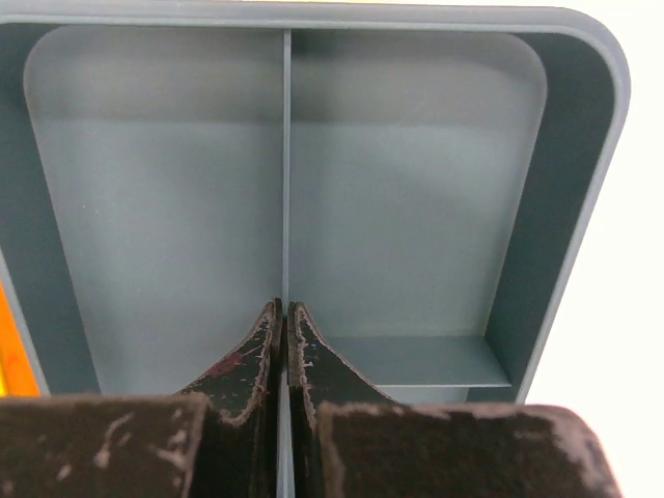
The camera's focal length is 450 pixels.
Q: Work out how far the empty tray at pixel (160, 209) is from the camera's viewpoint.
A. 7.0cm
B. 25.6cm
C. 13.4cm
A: C. 13.4cm
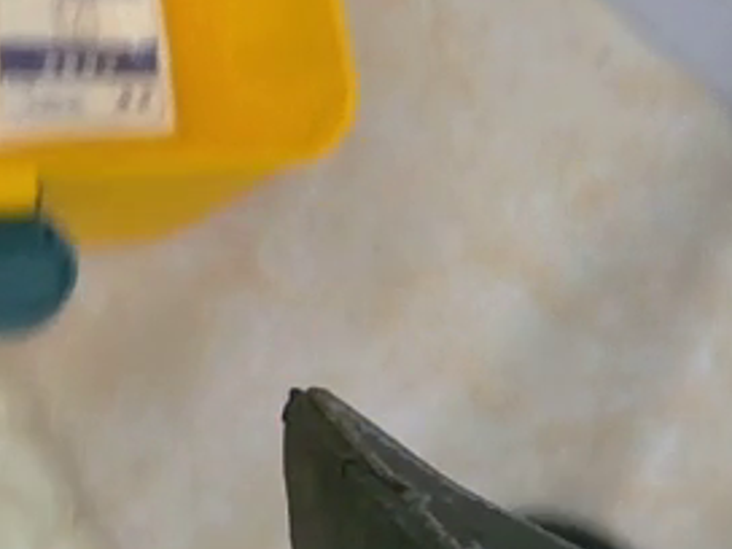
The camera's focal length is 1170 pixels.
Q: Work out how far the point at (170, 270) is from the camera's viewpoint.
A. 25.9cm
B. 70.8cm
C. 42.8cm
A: C. 42.8cm
